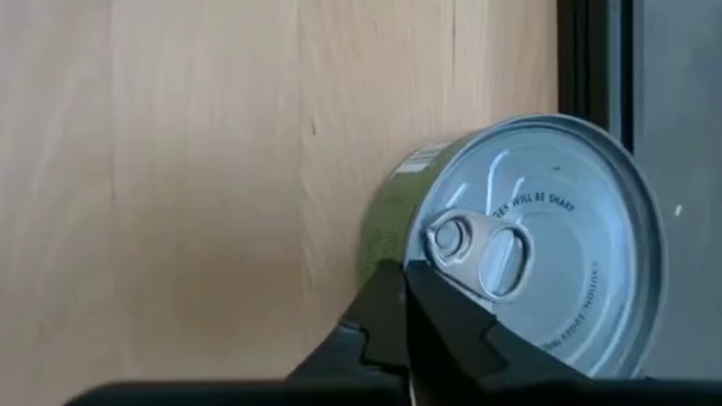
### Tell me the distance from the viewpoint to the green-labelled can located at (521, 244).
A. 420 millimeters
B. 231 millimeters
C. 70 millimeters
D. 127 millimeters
D

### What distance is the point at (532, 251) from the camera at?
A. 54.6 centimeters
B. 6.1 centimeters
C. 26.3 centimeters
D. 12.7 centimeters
D

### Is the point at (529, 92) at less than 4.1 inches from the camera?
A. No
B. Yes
A

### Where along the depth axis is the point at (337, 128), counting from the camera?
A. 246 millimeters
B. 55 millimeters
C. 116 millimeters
C

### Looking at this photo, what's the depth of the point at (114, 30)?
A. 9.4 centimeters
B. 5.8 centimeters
A

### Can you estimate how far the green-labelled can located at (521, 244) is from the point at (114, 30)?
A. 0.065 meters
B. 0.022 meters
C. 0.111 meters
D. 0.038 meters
C

